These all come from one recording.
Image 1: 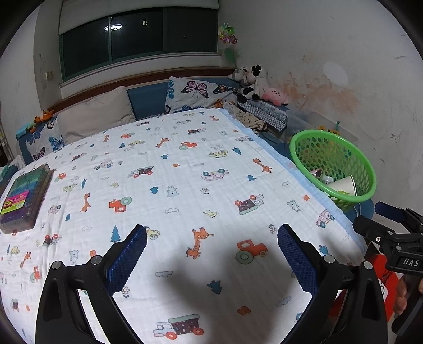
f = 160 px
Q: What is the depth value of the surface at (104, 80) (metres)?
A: 1.283 metres.
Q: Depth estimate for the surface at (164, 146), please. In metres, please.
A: 0.388 metres.
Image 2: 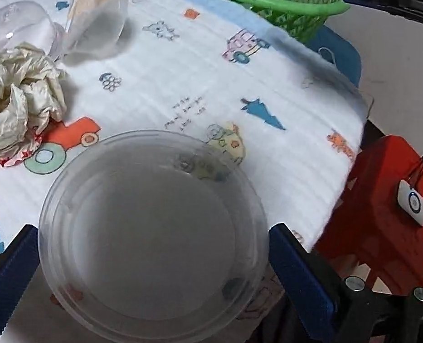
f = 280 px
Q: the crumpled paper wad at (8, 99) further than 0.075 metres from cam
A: Yep.
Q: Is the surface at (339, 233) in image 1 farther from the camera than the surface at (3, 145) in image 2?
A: Yep.
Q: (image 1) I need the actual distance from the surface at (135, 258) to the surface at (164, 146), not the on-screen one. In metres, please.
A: 0.337 metres.
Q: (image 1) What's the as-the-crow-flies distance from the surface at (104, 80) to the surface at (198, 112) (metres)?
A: 1.595 metres.
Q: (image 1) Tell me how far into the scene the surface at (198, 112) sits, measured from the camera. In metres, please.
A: 0.585 metres.
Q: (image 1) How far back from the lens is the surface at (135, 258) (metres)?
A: 0.085 metres.
